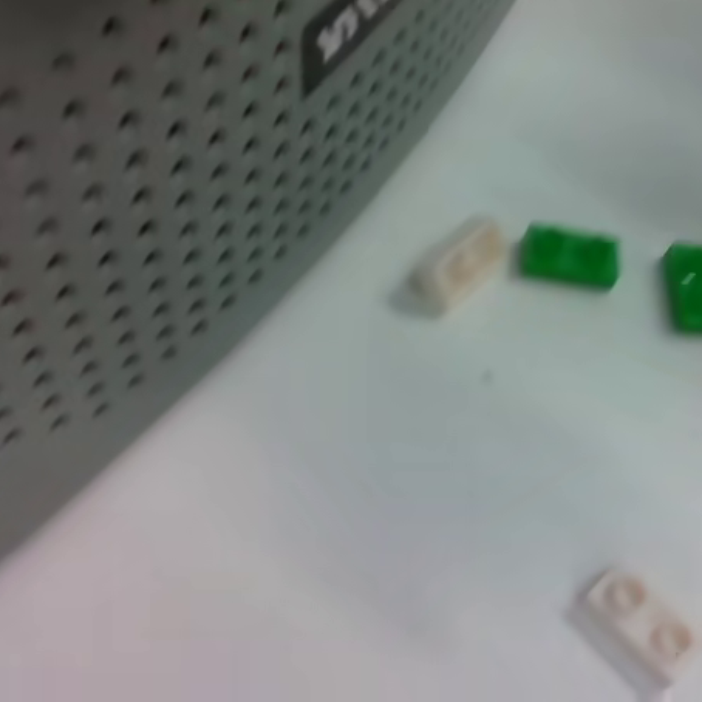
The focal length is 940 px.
the green block near (558, 254) width: 0.018m
d(the white block near (620, 600), the green block near (558, 254)): 0.113m
nearest to cam (the green block near (558, 254)|the white block near (620, 600)): the white block
width across the white block near (620, 600): 0.015m
